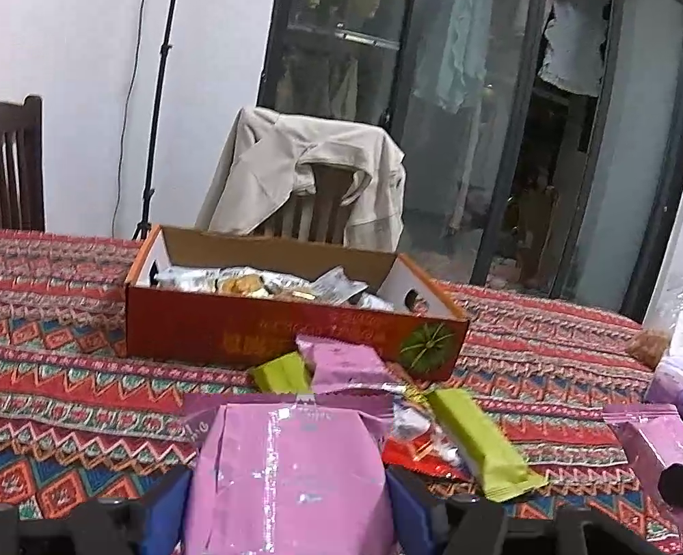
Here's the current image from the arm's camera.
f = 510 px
Query: Looking at this photo, is the surface at (12, 422) farther from the camera than the open orange cardboard box @ (295, 327)? Write 1 for yes and 0 for no.
Result: 0
Query: Where in the image do you see a beige jacket, and how far from the camera (in centimeters)?
Result: (302, 176), 142.9 cm
Query: depth from camera for the surface at (477, 333)
Measure in centimeters. Just the number.
Result: 67.6
Query: Camera distance of the pink snack packet @ (295, 497) (centimeters)? Just the number.
Result: 12.1
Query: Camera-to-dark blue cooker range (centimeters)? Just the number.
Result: Not visible.
